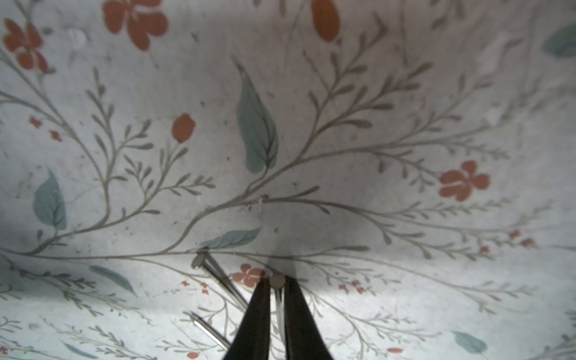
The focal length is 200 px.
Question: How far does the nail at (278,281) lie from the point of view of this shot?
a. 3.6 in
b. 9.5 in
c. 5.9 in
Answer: a. 3.6 in

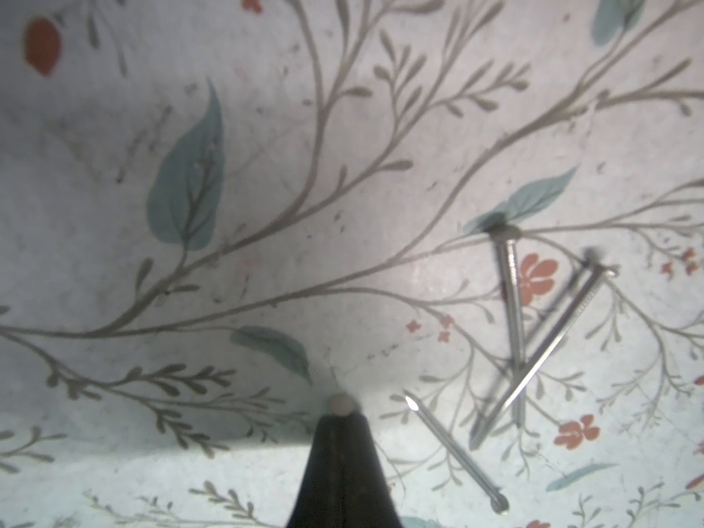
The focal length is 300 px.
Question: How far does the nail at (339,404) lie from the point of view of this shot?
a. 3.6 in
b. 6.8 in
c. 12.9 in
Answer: a. 3.6 in

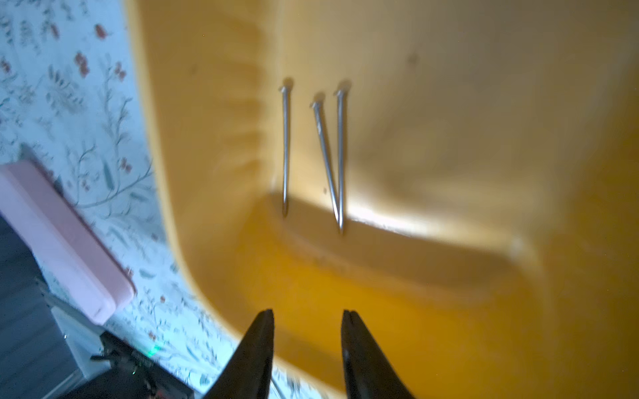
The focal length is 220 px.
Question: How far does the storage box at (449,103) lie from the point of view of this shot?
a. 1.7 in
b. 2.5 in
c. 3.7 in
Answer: c. 3.7 in

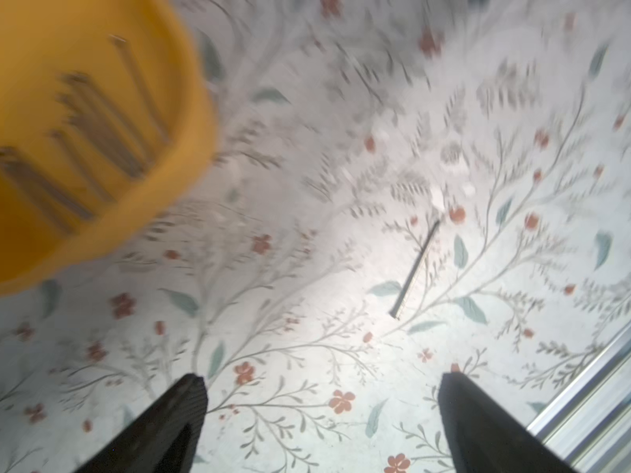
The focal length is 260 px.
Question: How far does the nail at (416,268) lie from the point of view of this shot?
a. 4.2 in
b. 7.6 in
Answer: b. 7.6 in

